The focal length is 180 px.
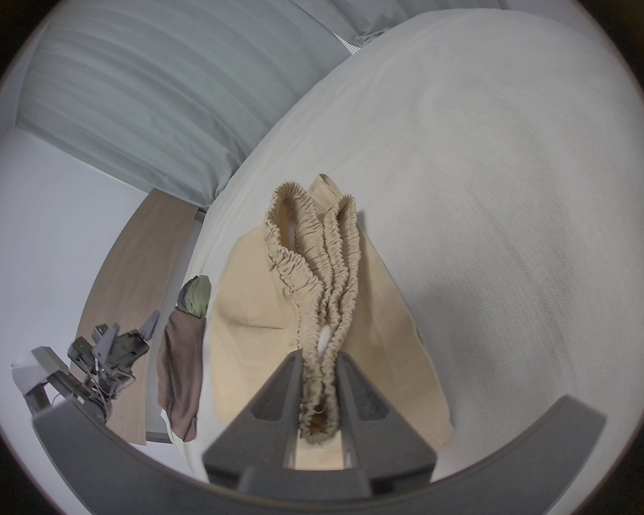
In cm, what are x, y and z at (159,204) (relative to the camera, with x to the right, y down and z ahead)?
(-112.9, -36.9, 94.7)

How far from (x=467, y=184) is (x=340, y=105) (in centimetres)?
35.8

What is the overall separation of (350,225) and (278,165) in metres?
0.37

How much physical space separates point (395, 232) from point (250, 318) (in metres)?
0.17

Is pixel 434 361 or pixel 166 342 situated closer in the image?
pixel 434 361

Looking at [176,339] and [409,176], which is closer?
[409,176]

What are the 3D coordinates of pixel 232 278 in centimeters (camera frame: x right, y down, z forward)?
(-12.7, 2.9, 23.7)

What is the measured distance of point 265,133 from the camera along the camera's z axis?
938 millimetres

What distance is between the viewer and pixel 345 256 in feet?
0.42

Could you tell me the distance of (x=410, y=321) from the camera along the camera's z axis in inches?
3.96

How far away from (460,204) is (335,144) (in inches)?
8.61

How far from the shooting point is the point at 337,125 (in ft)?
0.91

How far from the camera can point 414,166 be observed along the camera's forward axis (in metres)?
0.14

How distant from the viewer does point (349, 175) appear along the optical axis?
7.61 inches

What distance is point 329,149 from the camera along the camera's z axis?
0.26 meters

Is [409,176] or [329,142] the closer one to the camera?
[409,176]

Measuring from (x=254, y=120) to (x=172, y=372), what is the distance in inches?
48.34

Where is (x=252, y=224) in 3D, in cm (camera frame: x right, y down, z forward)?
(-14.7, -6.8, 36.0)

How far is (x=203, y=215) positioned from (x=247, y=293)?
52.64 inches

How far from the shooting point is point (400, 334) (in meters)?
0.10

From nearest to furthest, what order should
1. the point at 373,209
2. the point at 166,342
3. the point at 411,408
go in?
1. the point at 411,408
2. the point at 373,209
3. the point at 166,342

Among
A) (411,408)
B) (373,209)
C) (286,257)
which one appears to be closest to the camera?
(411,408)

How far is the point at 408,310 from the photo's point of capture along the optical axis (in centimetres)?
10.5
